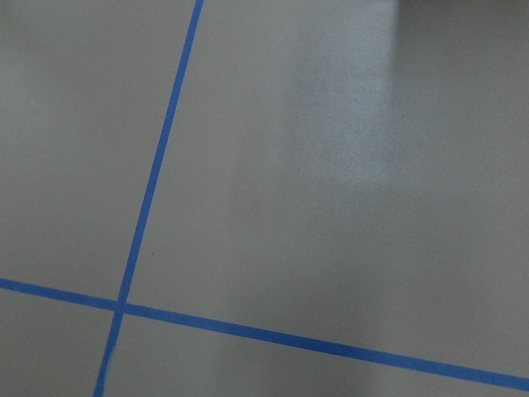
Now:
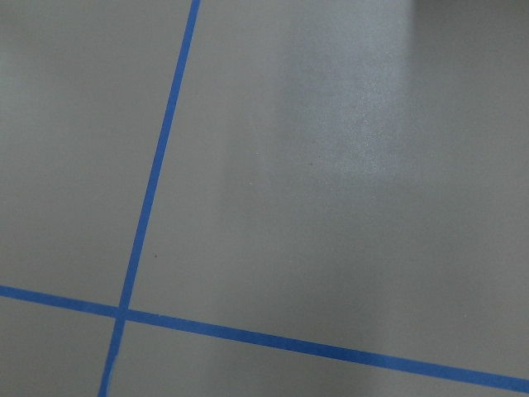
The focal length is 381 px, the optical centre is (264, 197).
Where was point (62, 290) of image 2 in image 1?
[64, 285]
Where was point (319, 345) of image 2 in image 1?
[305, 337]
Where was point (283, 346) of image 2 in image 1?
[272, 338]
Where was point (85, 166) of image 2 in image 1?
[88, 169]
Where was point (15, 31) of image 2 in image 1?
[24, 42]
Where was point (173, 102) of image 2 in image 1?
[171, 110]
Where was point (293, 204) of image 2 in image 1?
[282, 206]
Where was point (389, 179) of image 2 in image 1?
[372, 183]
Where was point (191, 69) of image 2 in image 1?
[189, 79]
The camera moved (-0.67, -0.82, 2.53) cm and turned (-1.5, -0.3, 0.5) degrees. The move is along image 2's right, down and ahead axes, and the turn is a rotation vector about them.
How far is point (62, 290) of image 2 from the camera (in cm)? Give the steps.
In image 1: (64, 285)
Lens distortion: small
Without the rotation = (64, 285) rotated by (1.5, 0.3, -0.5) degrees = (68, 276)
Shift in y = 276 − 290 = -14 px
Pixels from centre = 276 − 197 = 79 px
Depth = (focal length × move down − pixels from centre × move ahead) / shift = (381 × (-0.82) − 79 × 2.53) / (-14) = (-312.42 − 199.87) / (-14) = -512.29 / (-14) = 36.6 cm
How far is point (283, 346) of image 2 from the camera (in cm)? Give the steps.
In image 1: (272, 338)
Lens distortion: small
Without the rotation = (272, 338) rotated by (1.5, 0.3, -0.5) degrees = (275, 327)
Shift in y = 327 − 346 = -19 px
Pixels from centre = 327 − 197 = 130 px
Depth = (focal length × move down − pixels from centre × move ahead) / shift = (381 × (-0.82) − 130 × 2.53) / (-19) = (-312.42 − 328.9) / (-19) = -641.32 / (-19) = 33.8 cm
